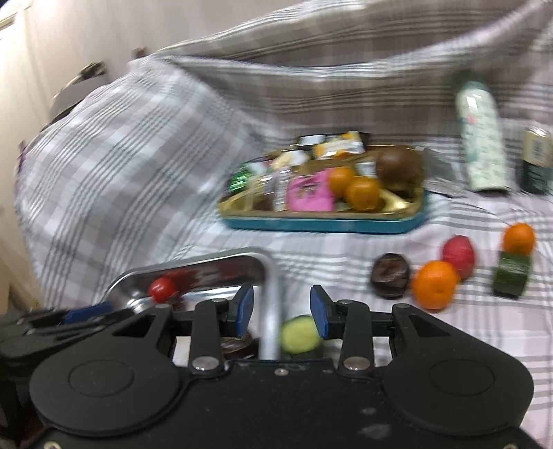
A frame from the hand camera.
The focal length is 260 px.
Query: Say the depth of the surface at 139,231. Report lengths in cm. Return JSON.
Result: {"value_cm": 37.0}
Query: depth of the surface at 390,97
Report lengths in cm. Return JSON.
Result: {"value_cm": 37.9}
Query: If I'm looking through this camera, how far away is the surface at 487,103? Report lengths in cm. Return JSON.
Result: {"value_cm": 25.0}
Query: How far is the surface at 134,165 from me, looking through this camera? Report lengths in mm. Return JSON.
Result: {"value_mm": 369}
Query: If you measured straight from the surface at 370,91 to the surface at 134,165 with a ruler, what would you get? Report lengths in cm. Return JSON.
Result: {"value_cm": 41.9}
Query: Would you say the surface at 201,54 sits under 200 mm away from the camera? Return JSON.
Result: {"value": false}
